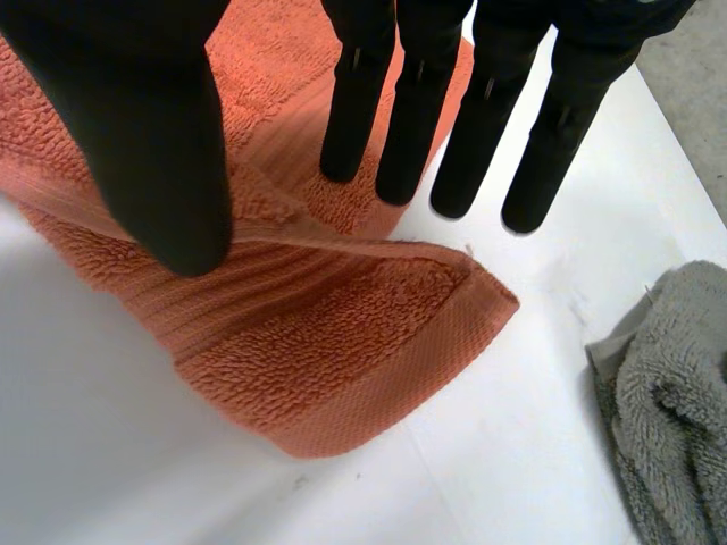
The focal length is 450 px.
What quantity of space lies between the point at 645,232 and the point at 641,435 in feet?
0.771

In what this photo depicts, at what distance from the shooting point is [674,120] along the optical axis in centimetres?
56.5

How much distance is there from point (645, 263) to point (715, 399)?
19.2 cm

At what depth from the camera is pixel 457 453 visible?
0.669 ft

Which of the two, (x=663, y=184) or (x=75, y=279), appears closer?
(x=75, y=279)

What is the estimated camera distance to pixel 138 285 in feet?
0.469

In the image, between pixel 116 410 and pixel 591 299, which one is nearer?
pixel 116 410

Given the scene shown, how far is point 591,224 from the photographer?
1.129 ft

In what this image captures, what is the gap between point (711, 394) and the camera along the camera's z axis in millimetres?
210

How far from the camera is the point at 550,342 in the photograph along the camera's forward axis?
0.265m

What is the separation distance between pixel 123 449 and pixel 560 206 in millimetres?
307

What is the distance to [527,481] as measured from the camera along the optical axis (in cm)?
22.1

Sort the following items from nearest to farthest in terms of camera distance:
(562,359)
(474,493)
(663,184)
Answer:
(474,493), (562,359), (663,184)

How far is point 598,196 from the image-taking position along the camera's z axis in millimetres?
369

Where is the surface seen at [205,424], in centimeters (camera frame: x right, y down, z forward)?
(-5.3, 5.4, 15.4)

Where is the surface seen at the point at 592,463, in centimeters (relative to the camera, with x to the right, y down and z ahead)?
(13.2, 11.0, 25.1)

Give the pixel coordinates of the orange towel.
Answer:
(331, 353)

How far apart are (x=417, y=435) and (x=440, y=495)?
0.090ft

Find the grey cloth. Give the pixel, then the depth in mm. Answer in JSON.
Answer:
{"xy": [670, 387], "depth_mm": 221}
